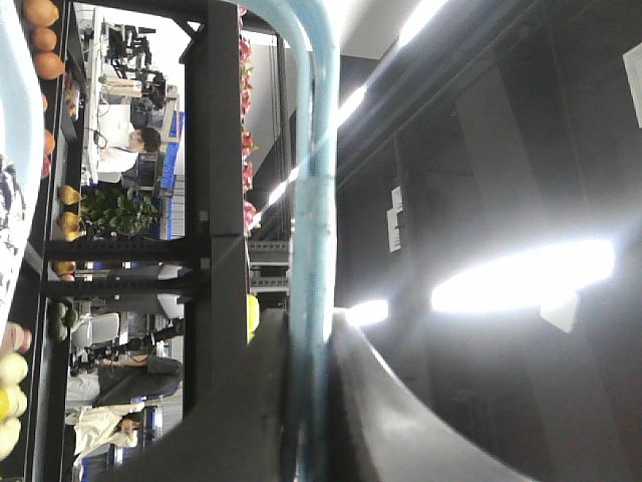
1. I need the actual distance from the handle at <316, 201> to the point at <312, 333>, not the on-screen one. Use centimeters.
Close to 2.9 centimeters.
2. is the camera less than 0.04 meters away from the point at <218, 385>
No
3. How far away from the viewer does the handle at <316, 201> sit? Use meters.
It's about 0.109 meters away.
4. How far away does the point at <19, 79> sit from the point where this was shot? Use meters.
Somewhere near 0.295 meters.
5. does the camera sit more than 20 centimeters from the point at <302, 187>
No
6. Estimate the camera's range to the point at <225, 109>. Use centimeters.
The camera is 160.1 centimeters from the point at <225, 109>.
